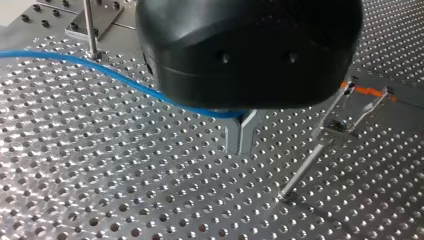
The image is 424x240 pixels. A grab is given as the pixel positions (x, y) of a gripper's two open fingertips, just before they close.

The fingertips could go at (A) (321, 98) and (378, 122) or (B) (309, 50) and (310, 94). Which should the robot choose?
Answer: A

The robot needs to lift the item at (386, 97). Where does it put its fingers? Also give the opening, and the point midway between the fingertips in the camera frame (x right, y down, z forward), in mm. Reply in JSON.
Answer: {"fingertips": [[314, 106], [382, 121]], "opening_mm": 54, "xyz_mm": [102, -10, 231]}

